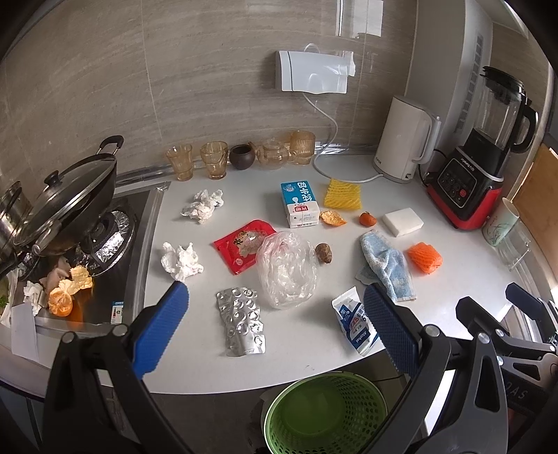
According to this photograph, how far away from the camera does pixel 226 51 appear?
15.40 inches

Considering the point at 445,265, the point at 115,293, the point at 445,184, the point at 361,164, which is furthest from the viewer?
the point at 361,164

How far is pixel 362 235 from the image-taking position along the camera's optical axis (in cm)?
43.3

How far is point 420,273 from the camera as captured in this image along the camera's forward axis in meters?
0.371

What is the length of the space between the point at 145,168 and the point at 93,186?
1.079ft

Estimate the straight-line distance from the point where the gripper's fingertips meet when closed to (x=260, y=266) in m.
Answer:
0.224

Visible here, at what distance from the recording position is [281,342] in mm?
294

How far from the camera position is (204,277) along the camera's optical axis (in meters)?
0.368

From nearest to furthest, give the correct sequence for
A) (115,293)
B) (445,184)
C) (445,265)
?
(115,293), (445,265), (445,184)

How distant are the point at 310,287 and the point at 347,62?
0.580 meters

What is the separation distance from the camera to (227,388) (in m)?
0.241

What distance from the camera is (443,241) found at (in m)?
0.429

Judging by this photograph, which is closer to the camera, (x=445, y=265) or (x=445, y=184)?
(x=445, y=265)

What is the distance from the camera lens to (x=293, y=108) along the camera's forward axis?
0.550 metres

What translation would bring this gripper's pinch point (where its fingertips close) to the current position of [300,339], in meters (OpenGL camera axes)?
(0.039, -0.136, -0.167)

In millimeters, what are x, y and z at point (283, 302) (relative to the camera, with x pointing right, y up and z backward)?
(13, -115, -319)

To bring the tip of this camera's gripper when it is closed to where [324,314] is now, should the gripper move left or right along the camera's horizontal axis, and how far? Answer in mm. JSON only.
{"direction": "right", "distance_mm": 79}

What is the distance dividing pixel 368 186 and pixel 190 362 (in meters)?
0.593

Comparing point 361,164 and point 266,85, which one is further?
point 361,164

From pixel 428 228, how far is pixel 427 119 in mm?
290

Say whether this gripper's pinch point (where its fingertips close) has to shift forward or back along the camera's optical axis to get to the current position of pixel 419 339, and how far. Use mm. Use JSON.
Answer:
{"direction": "back", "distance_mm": 70}

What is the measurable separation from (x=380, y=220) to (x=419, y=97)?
1.545 feet

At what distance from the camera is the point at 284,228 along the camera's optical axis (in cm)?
45.0

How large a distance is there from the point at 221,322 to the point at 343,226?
1.040ft

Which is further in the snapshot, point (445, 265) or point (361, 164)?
point (361, 164)

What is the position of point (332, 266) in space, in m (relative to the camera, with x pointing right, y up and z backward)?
(0.106, -0.073, -0.388)

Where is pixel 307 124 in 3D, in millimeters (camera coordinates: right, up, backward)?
(97, 313, -599)
